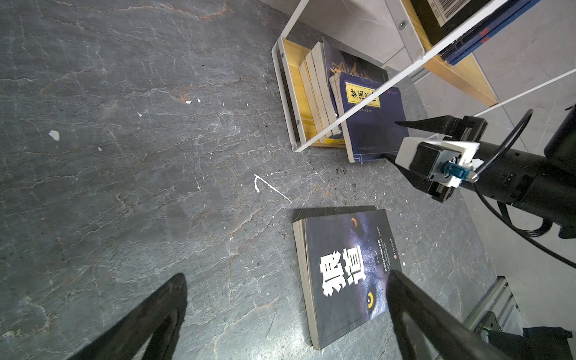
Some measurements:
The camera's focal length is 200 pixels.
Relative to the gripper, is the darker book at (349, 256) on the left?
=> nope
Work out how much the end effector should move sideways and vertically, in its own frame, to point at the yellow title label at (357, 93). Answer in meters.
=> right by 0.109 meters and up by 0.049 meters
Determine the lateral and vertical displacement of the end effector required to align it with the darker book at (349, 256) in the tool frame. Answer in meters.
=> right by 0.093 meters and down by 0.154 meters
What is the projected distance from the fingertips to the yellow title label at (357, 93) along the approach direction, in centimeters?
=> approximately 26.9 centimeters
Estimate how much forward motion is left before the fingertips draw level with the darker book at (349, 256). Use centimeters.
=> approximately 15.4 centimeters
